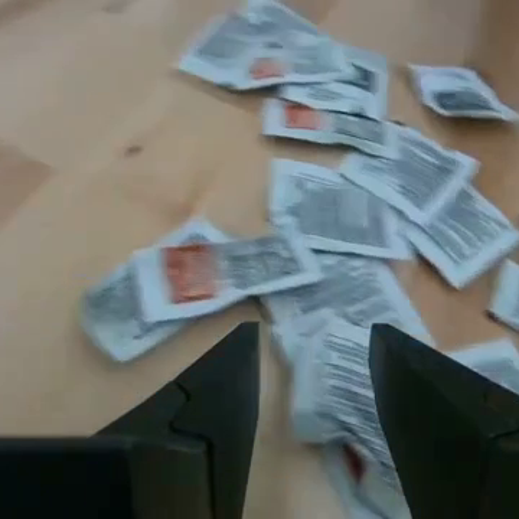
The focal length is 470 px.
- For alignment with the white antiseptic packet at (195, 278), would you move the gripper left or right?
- Left, judging by the image.
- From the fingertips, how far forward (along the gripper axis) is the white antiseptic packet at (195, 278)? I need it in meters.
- About 0.049 m.
